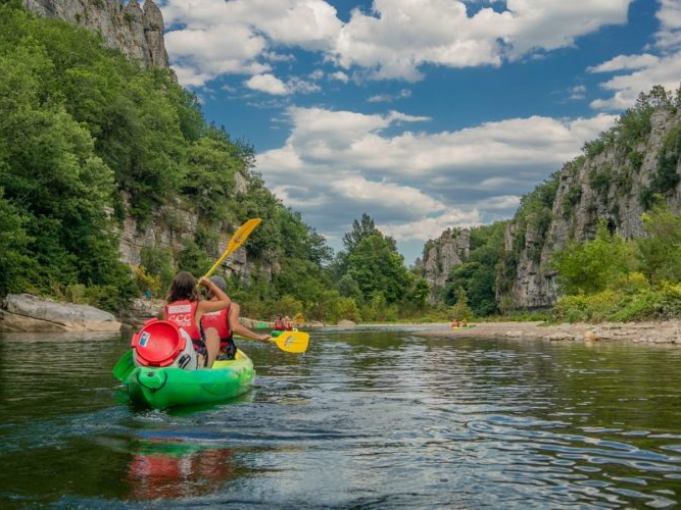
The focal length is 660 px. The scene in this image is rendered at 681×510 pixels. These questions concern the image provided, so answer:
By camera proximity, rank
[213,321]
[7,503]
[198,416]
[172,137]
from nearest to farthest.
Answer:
[7,503] → [198,416] → [213,321] → [172,137]

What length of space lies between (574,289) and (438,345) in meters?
26.8

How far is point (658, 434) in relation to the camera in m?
5.88

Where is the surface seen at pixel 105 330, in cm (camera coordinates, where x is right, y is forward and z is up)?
(-1004, 2805, -325)

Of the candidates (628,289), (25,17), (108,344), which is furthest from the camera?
(25,17)

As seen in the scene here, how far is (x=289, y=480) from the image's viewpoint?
4.34m

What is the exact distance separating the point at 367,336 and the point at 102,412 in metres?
26.6

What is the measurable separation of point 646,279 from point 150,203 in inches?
1369

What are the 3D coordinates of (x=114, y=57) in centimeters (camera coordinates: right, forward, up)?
(-1928, 5608, 1688)

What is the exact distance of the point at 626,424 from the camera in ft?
21.0

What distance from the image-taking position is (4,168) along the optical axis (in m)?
26.9

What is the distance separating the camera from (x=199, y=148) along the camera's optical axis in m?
61.9

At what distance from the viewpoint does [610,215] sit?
74.4 meters

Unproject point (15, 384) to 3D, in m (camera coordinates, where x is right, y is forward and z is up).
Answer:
(-4.70, 9.47, -1.87)

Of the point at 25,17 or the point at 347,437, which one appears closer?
the point at 347,437

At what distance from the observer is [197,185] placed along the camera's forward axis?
194 feet

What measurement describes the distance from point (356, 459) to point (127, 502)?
184 centimetres

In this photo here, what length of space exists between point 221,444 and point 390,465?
1.58 m

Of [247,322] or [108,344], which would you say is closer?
[108,344]

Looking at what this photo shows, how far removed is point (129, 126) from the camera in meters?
44.5

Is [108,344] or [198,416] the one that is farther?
[108,344]

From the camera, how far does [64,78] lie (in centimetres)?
3964

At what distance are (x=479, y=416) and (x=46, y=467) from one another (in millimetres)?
4310
